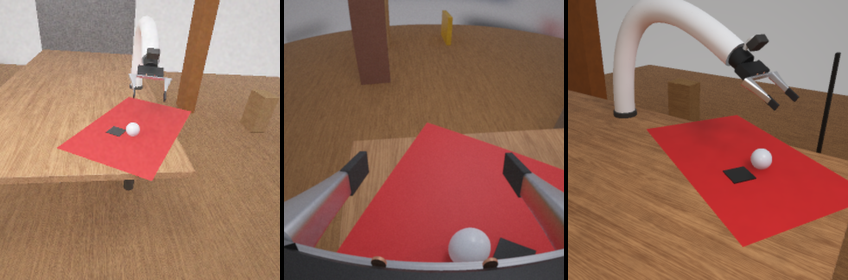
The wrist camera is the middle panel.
distance camera to the ball @ column 469, row 246: 22.5 cm
depth at pixel column 423, row 243: 28.1 cm
d(the ball @ column 469, row 246, pixel column 296, row 115): 221.3 cm
